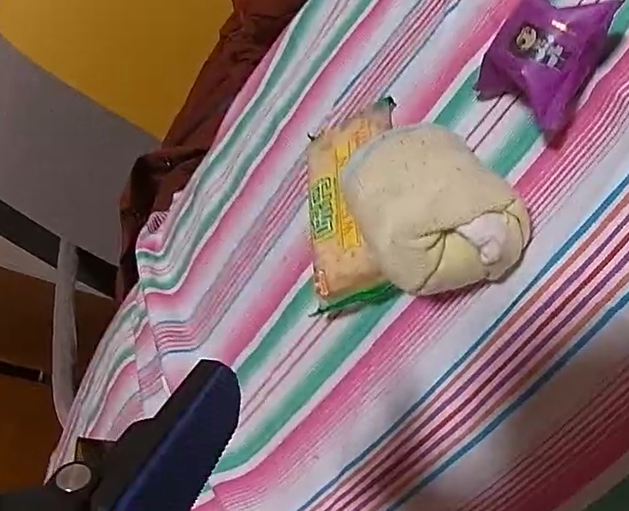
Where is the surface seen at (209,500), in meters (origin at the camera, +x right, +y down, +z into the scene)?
(-0.078, 0.161, 0.323)

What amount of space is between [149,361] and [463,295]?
0.322m

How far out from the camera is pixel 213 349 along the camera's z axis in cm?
36.2

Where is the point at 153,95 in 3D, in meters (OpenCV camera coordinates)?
(-0.313, -0.284, 0.930)

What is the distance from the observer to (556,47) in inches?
6.47

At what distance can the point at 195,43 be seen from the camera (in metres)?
0.865

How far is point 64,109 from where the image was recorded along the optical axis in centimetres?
94.1

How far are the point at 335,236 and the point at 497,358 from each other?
3.98 inches

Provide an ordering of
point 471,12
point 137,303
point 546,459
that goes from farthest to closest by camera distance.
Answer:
point 137,303, point 471,12, point 546,459

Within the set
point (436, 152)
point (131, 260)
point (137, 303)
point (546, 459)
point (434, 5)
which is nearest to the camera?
point (546, 459)

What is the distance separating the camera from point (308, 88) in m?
0.346

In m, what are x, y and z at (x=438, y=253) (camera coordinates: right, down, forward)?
(0.043, 0.000, 0.179)

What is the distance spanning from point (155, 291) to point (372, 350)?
0.252 m

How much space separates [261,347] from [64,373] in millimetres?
816

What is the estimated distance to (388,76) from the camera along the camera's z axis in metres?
0.282

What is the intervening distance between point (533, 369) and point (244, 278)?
0.714ft

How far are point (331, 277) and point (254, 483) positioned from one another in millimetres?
135

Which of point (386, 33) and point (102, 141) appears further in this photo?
point (102, 141)

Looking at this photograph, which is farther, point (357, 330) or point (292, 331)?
point (292, 331)

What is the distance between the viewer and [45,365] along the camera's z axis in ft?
4.613

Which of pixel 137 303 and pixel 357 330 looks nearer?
pixel 357 330

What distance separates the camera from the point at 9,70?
88.8 centimetres

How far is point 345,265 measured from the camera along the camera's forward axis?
24.8cm
